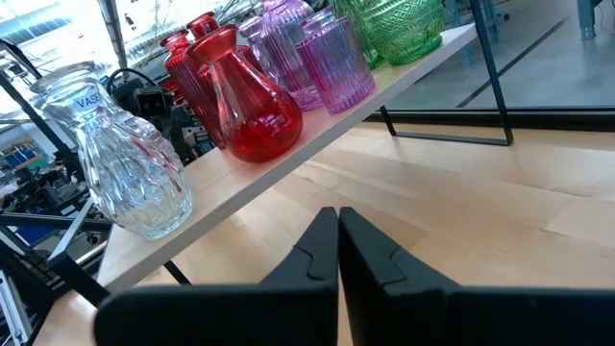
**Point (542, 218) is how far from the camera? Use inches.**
10.3 inches

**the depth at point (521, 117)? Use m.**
0.376 meters

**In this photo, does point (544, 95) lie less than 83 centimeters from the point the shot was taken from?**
no

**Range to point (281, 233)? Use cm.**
44.7 centimeters

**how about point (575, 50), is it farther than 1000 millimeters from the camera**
yes

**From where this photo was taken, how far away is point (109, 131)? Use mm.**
201 millimeters

